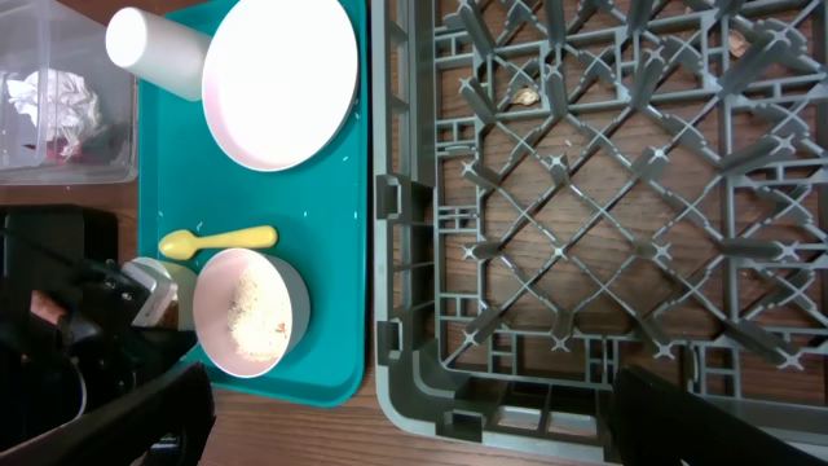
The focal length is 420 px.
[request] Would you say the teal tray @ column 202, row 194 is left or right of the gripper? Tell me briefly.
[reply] Left!
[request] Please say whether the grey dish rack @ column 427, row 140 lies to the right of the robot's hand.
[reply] Yes
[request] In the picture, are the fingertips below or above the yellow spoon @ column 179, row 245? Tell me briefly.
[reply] The fingertips appear below the yellow spoon @ column 179, row 245 in the picture.
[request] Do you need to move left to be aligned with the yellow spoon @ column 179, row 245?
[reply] Yes
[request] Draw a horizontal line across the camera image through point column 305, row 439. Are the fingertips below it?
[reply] No.
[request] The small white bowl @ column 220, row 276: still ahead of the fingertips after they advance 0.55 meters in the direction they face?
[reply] No
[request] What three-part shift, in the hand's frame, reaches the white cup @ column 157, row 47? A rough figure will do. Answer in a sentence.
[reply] That's 0.24 meters to the left, 0.07 meters up and 0.36 meters forward.
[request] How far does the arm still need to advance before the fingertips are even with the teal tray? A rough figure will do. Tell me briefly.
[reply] 0.37 meters.
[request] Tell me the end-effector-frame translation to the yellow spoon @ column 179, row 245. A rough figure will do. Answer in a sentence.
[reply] Measured from the fingertips in the end effector's frame, the yellow spoon @ column 179, row 245 lies 0.25 meters to the left, 0.13 meters down and 0.34 meters forward.
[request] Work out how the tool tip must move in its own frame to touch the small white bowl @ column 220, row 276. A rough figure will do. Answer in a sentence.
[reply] The hand-frame displacement from the fingertips to the small white bowl @ column 220, row 276 is 0.19 meters to the left, 0.14 meters down and 0.28 meters forward.
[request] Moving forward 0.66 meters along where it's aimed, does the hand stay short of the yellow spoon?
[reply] No
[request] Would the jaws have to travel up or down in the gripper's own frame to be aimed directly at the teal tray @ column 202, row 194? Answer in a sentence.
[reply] In gripper coordinates, the vertical direction toward the teal tray @ column 202, row 194 is down.
